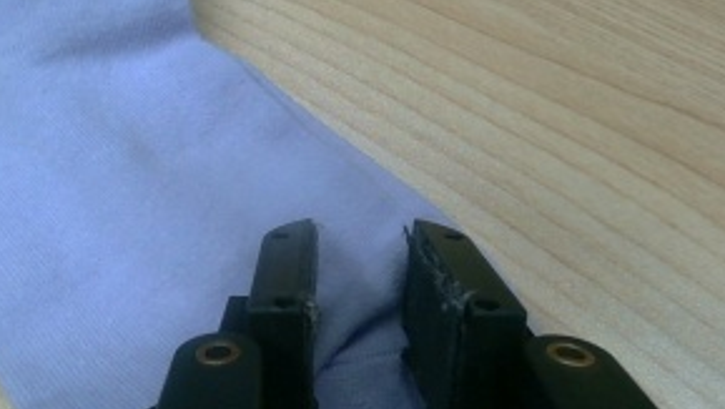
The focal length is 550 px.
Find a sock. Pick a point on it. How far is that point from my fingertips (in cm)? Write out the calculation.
Where the fingertips would meet: at (350, 277), depth ≈ 11.2 cm
Sock: at (21, 116), depth ≈ 12.0 cm
Forward = object depth − fingertip depth = 12.0 − 11.2 = 0.8 cm
Right of the fingertips ≈ -7.2 cm
Down from the fingertips ≈ -3.5 cm
Distance = √(forward² + right² + down²) = √(0.8² + (-7.2)² + (-3.5)²) = 8.0 cm
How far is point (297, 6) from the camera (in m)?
0.149
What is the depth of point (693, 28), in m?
0.140
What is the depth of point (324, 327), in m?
0.094
